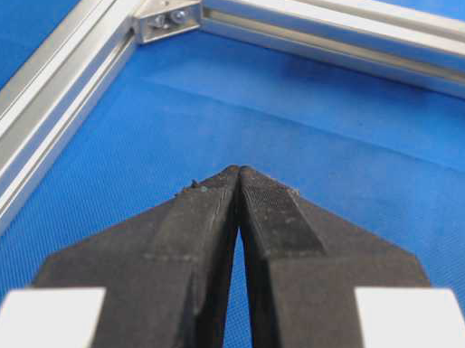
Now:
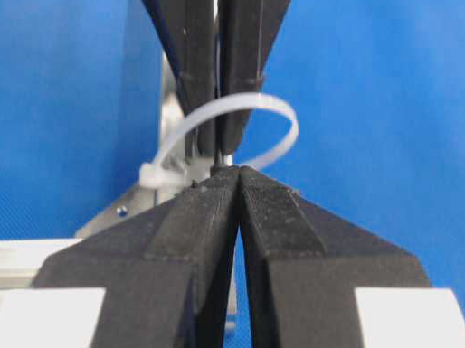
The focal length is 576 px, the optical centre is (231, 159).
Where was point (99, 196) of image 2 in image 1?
out of view
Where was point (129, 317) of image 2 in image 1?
on the gripper
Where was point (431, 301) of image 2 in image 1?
on the gripper
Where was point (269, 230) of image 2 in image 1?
on the gripper
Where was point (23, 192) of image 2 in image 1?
out of view
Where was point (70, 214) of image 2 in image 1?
out of view
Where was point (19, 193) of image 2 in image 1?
out of view
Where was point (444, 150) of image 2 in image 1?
out of view
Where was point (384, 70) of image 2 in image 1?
out of view
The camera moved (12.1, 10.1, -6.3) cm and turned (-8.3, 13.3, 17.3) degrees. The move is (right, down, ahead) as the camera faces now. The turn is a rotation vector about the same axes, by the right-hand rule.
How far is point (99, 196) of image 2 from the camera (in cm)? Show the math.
In image 1: out of view, so can't triangulate
Estimated depth ≈ 24.2 cm
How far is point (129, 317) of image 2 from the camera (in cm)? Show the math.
In image 1: it moves with the camera, so can't triangulate
Estimated depth ≈ 6.5 cm
